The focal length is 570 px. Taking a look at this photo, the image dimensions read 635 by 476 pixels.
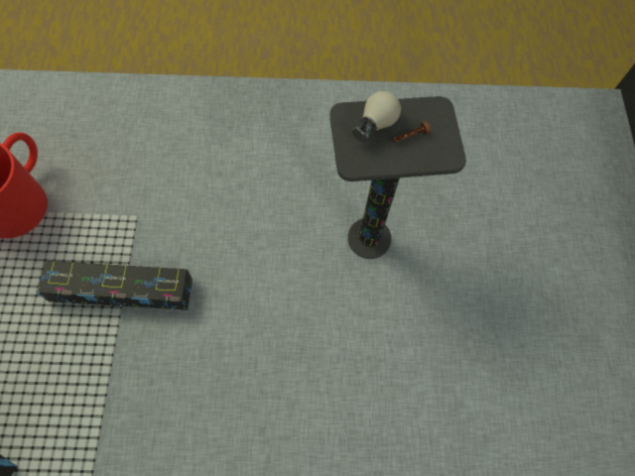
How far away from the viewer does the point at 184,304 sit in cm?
69.5

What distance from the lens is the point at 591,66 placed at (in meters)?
1.831

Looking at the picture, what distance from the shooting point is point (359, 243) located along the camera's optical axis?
75.1 cm

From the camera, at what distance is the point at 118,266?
698 millimetres

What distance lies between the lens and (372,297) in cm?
72.9

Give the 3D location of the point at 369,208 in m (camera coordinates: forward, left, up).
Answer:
(0.657, -0.061, 0.034)

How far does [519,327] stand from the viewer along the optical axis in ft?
2.355

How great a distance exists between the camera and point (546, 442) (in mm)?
663

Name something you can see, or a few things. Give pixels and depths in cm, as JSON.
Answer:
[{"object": "bulb", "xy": [377, 114], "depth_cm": 50.8}, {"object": "bolt", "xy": [422, 128], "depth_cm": 52.6}, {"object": "box", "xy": [115, 285], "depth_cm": 68.9}]

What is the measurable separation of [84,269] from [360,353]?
35.1 cm

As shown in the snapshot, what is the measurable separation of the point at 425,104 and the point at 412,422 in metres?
0.371

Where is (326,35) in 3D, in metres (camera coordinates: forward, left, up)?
(1.852, -0.032, 0.664)

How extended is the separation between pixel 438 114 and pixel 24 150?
58.5 centimetres

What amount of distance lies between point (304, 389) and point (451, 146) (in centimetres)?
34.1

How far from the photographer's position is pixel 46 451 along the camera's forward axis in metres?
0.649
